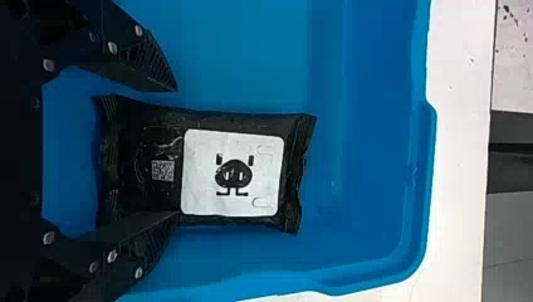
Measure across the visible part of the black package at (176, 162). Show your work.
Real size ≈ 13.4 cm
Edges: (100, 154), (302, 175)
Apparent size = sqrt((302 - 100)^2 + (175 - 154)^2) = 203 px
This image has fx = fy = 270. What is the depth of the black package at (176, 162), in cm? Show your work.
Depth = focal length * real size / apparent size = 270 * 13.4 / 203 = 17.8 cm
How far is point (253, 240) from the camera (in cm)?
19.3
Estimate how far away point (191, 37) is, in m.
0.20
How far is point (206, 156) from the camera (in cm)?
17.2
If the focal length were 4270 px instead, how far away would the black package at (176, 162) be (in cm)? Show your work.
Depth = focal length * real size / apparent size = 4270 * 13.4 / 203 = 281.9 cm
